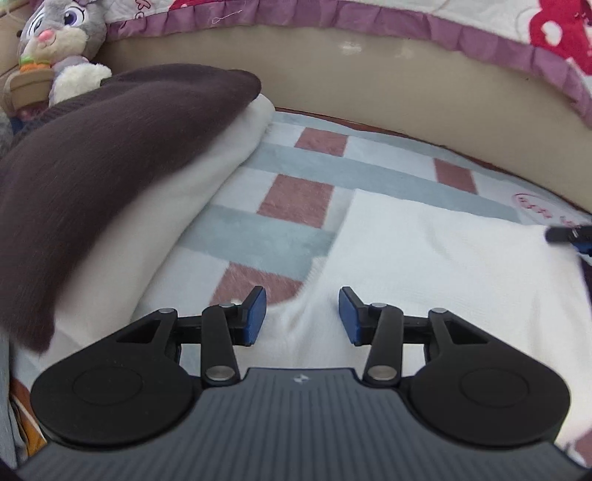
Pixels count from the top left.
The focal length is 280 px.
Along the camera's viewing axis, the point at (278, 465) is 0.037 metres out.
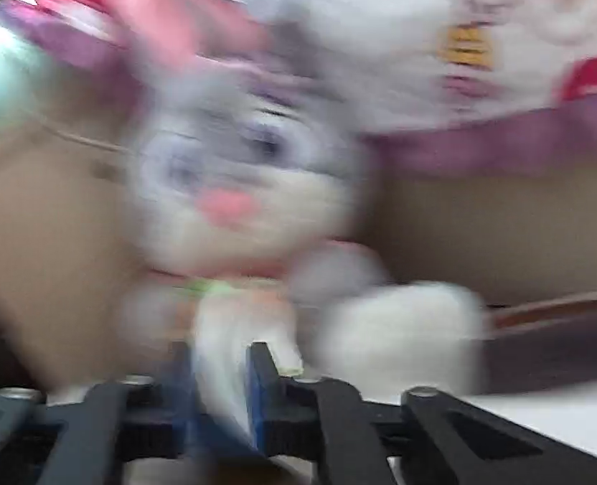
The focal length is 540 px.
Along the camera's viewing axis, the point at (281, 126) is 0.445 metres out.
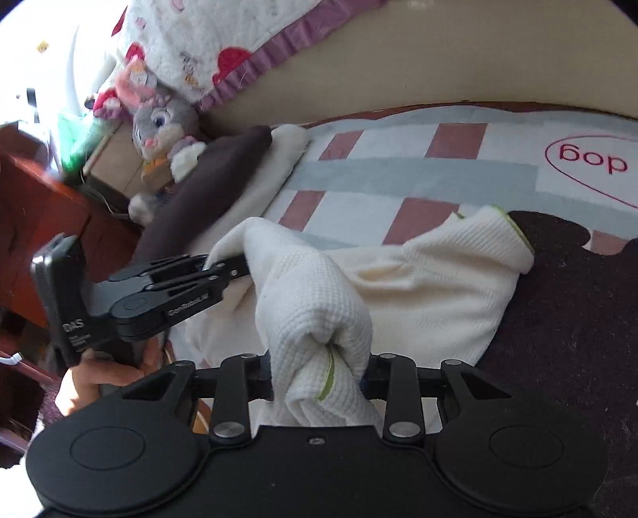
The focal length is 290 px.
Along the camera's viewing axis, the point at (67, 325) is 0.136 metres out.
